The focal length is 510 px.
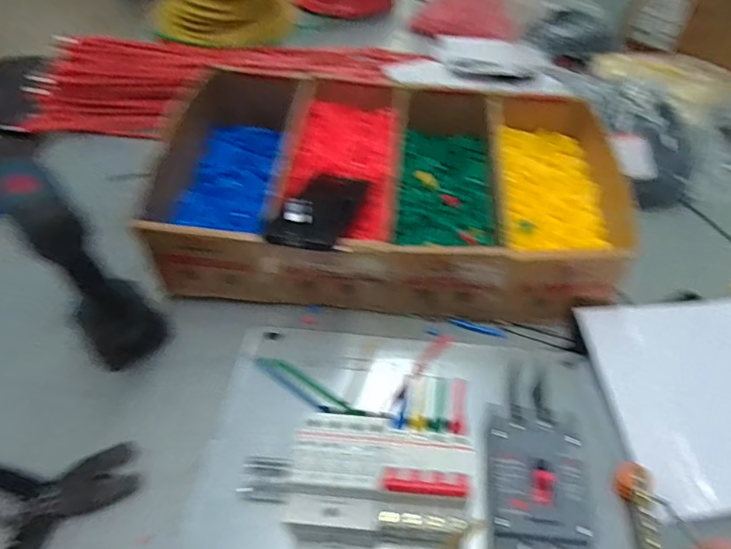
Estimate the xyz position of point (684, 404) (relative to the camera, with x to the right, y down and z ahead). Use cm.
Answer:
(32.4, 13.2, 49.0)

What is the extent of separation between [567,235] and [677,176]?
0.889 ft

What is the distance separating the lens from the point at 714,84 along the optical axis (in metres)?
0.821

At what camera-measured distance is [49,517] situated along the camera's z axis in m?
0.452

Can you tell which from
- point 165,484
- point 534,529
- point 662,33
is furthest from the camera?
point 662,33

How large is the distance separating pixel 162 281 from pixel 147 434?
0.546 ft

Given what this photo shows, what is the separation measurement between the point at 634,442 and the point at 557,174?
346 millimetres

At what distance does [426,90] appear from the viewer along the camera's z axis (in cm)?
66.9

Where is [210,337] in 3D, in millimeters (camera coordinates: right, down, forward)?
(-167, 69, 568)

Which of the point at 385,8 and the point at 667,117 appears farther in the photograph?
the point at 385,8

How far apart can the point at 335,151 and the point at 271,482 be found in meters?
0.402

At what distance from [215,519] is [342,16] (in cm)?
104.0

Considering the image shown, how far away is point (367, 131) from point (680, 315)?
0.453 metres

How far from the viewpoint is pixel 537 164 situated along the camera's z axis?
0.660 meters

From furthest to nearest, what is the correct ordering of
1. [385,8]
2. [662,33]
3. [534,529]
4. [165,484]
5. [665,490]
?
[385,8] → [662,33] → [165,484] → [665,490] → [534,529]

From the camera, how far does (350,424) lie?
1.440ft

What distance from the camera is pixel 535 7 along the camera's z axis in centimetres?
98.3

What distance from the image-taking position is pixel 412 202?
25.58 inches

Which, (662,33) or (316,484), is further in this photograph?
(662,33)

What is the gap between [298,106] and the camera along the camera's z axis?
26.15 inches

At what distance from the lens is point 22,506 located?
1.499ft

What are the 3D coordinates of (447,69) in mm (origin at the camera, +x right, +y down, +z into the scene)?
(148, -366, 897)

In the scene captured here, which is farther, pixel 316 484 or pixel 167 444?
pixel 167 444
